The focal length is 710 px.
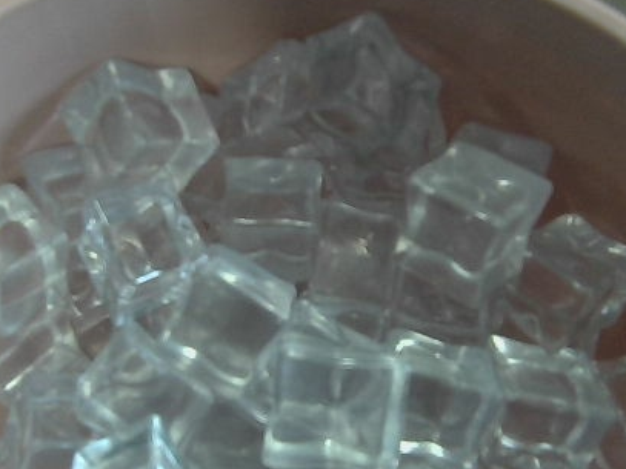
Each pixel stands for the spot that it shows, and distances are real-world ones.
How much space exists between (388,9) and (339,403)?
0.243 ft

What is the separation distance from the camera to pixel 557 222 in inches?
6.38

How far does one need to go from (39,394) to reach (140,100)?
0.068 metres

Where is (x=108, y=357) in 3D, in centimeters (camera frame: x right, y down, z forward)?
(-4.5, 2.7, 15.3)

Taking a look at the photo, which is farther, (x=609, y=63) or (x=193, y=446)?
(x=193, y=446)

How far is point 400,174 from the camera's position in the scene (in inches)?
5.97

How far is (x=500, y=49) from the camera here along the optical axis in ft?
0.433

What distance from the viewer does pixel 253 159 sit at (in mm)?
158

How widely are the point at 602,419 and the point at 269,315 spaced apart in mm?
73

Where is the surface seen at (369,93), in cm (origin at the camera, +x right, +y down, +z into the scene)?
(1.1, -2.9, 14.7)

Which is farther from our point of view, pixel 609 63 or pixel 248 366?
pixel 248 366

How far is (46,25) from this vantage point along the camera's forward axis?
121 millimetres

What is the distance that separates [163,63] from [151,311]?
0.174 feet

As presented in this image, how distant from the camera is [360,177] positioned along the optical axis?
15.5 centimetres

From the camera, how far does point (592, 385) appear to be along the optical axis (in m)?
0.154

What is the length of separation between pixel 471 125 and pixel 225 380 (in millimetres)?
78

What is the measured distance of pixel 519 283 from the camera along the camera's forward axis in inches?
6.17

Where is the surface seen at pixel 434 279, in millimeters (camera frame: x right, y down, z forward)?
(26, 10, 153)

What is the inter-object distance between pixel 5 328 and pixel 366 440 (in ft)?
0.274

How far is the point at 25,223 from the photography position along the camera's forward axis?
156 millimetres

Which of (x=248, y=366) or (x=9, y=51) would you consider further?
(x=248, y=366)
